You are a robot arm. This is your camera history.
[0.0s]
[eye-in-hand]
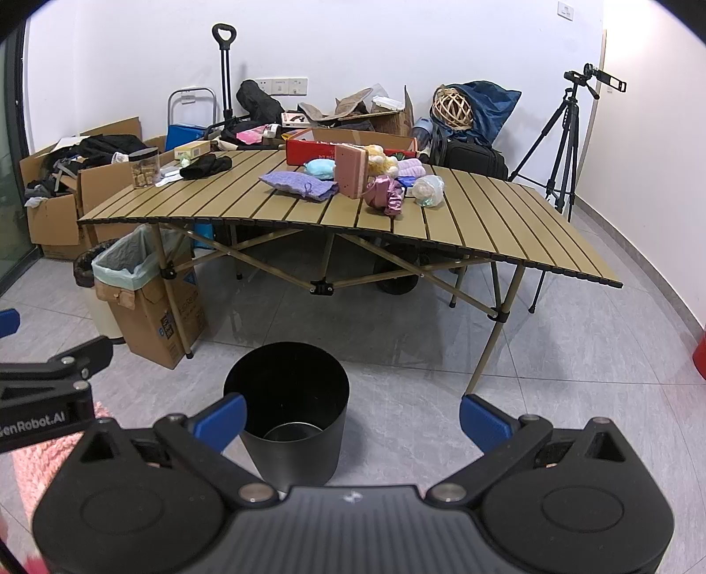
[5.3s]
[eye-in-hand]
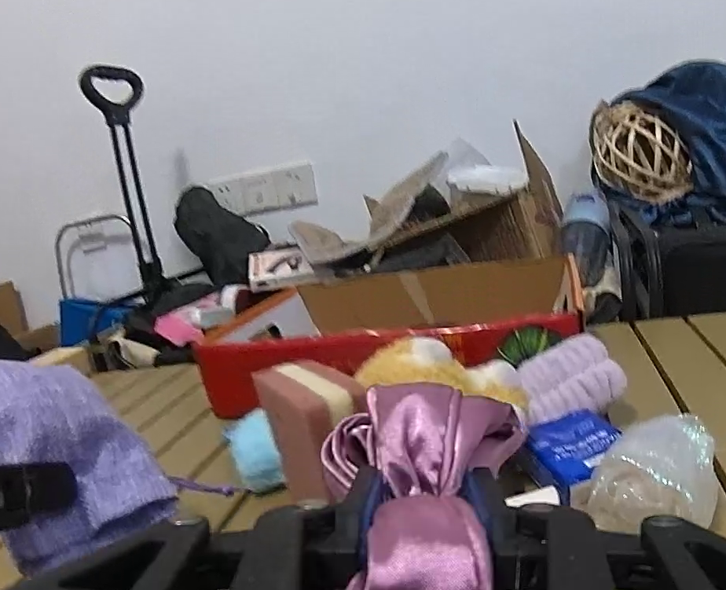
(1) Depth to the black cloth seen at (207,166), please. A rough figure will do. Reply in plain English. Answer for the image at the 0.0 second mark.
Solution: From where the picture was taken, the black cloth seen at (207,166) is about 70 cm away.
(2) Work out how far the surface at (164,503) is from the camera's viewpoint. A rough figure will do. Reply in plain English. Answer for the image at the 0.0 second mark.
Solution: As far as I can tell, the surface at (164,503) is 5 cm from the camera.
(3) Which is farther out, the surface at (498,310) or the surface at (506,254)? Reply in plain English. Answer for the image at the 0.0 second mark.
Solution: For the surface at (498,310) versus the surface at (506,254), the deeper object is the surface at (498,310).
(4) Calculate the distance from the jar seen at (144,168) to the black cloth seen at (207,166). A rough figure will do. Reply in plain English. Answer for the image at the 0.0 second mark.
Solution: distance from the jar seen at (144,168) to the black cloth seen at (207,166) is roughly 18 cm
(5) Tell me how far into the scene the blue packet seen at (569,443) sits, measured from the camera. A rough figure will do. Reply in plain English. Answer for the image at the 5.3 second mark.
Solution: The camera is separated from the blue packet seen at (569,443) by 31 cm.
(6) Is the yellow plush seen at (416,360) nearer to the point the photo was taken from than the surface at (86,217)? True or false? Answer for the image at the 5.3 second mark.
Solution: true
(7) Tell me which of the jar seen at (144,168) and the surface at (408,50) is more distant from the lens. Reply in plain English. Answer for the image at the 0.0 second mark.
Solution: Seen from the camera, of the jar seen at (144,168) and the surface at (408,50) the further one is the surface at (408,50).
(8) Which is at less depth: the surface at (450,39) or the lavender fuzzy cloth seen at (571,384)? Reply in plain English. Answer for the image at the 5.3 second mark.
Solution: Looking at the surface at (450,39) and the lavender fuzzy cloth seen at (571,384), what sits nearer the lens is the lavender fuzzy cloth seen at (571,384).
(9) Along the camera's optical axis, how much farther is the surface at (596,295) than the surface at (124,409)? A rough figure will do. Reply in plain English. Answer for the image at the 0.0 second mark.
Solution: Relative to the surface at (124,409), the surface at (596,295) is further back by 66 cm.
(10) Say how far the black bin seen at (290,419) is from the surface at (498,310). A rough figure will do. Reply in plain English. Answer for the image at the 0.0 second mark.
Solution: The surface at (498,310) lies at a distance from the black bin seen at (290,419) of about 56 cm.
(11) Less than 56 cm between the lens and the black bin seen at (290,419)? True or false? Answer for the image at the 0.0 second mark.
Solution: false
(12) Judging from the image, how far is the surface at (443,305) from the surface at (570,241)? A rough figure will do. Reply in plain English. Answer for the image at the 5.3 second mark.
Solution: In the real scene, the surface at (443,305) and the surface at (570,241) are separated by 22 cm, point to point.
